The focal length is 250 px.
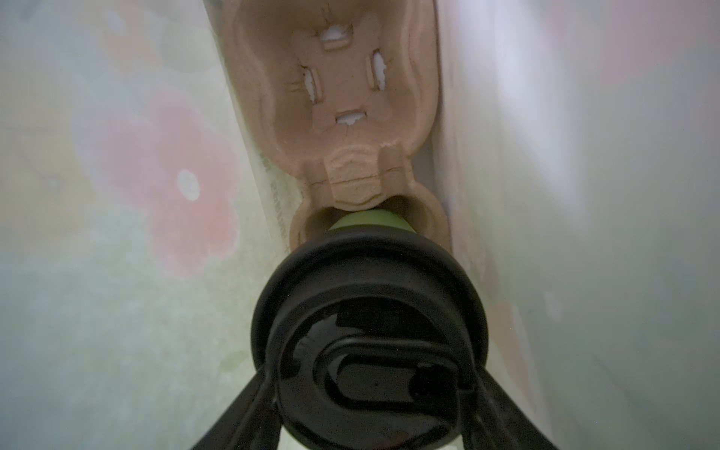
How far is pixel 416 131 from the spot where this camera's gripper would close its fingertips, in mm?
108

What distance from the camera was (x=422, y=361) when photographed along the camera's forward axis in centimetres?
7.0

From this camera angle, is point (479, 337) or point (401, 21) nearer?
point (479, 337)

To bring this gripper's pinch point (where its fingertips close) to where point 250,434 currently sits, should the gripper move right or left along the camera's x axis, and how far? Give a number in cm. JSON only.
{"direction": "left", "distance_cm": 3.1}

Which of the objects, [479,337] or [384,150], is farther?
[384,150]

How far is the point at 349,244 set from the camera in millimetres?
79

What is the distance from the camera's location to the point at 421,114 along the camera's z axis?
5.30 inches

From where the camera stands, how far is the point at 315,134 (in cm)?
14.9

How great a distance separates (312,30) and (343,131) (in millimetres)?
53

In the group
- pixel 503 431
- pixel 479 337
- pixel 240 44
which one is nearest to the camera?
pixel 503 431

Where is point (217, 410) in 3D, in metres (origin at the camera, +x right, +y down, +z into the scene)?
(-0.116, 0.135, 0.192)

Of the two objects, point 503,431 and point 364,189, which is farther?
point 364,189

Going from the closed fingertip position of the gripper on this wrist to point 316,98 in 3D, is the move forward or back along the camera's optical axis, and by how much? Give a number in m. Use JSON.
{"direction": "forward", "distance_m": 0.058}

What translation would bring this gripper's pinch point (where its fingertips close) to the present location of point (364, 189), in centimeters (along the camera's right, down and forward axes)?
(-0.2, -6.7, 4.2)

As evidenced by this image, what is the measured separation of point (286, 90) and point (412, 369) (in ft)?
0.458

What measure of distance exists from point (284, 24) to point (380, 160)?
0.273 feet

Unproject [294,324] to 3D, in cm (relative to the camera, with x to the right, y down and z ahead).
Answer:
(-2.0, 2.6, 6.8)

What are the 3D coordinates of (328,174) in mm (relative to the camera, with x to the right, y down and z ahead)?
(-22, -23, 134)

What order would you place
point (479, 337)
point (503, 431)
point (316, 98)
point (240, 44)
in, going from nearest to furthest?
point (503, 431) < point (479, 337) < point (240, 44) < point (316, 98)

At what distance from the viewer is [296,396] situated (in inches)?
2.88

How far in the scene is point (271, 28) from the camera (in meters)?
0.128

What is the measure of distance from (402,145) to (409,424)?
4.41 inches

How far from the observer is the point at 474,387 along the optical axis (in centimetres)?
7.2

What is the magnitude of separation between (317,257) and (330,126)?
0.323 feet

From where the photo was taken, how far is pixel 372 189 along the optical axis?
0.446ft

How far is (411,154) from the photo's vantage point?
138 millimetres

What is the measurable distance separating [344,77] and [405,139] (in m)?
0.053
